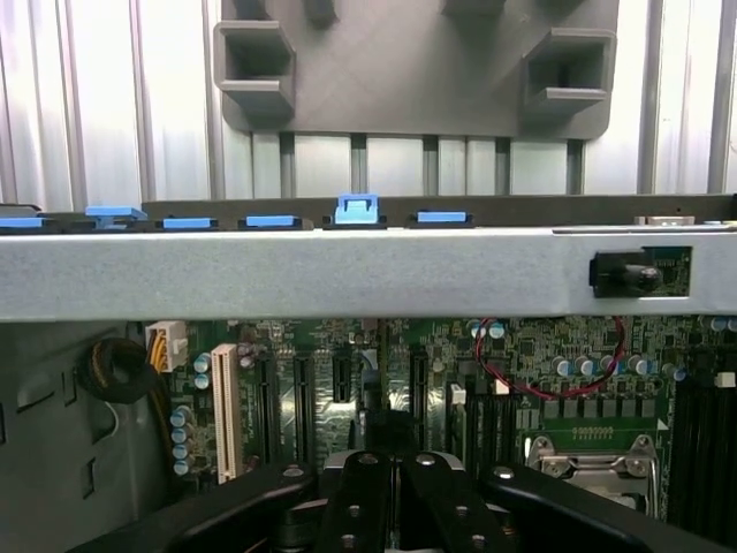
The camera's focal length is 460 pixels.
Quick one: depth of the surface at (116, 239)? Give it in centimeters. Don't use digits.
nine centimetres

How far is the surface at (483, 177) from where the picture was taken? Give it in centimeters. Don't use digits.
twenty-five centimetres

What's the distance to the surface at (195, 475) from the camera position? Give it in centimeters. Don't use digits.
twenty-five centimetres

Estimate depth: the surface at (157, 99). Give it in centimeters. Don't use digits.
twenty-five centimetres

